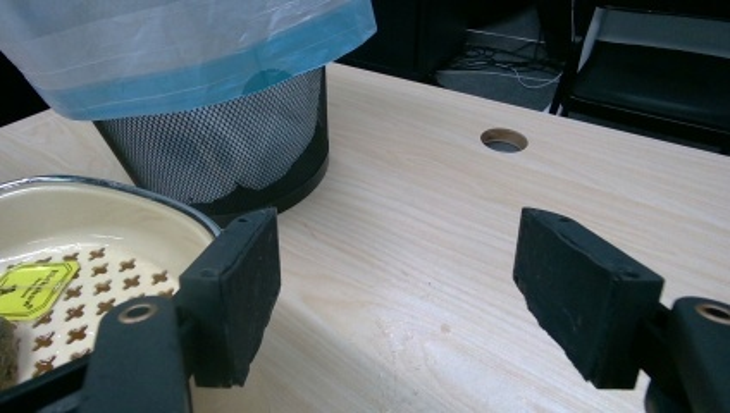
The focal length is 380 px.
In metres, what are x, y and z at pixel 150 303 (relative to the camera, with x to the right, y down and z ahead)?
(-0.037, 0.017, 0.065)

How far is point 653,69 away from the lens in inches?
39.17

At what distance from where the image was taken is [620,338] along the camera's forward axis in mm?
69

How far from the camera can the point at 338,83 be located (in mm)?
534

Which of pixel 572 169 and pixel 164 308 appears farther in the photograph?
pixel 572 169

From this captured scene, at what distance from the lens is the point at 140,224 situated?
0.164 meters

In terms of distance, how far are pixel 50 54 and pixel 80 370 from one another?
8.44 inches

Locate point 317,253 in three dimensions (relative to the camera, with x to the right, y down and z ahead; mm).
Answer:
(-37, 38, 297)

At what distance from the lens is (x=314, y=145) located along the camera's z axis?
1.142ft

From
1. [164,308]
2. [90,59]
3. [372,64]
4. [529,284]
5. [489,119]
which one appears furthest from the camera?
[372,64]

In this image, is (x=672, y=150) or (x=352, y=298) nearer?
(x=352, y=298)

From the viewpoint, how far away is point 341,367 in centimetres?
22.8

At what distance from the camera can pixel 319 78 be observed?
0.322 m

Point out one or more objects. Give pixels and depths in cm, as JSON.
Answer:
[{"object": "bin", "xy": [233, 150], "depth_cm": 29.5}]

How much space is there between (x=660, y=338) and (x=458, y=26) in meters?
2.189

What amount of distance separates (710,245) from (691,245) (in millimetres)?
14

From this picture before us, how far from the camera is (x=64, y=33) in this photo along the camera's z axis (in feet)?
0.624

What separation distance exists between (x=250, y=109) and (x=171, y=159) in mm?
76
